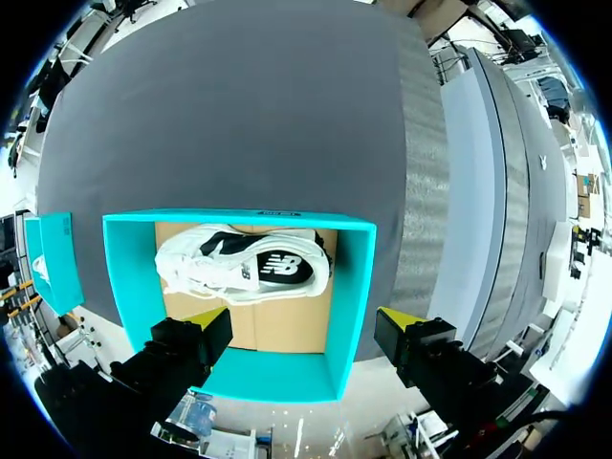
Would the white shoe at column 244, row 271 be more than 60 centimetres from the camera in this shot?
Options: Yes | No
No
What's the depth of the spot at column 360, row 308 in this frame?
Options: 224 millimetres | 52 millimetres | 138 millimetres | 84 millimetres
224 millimetres
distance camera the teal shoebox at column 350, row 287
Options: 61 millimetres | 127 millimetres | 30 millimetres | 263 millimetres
263 millimetres
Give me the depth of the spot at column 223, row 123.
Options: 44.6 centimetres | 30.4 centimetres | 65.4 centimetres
30.4 centimetres
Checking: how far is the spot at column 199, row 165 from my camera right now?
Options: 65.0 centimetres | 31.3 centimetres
31.3 centimetres
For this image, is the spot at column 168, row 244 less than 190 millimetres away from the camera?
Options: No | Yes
No
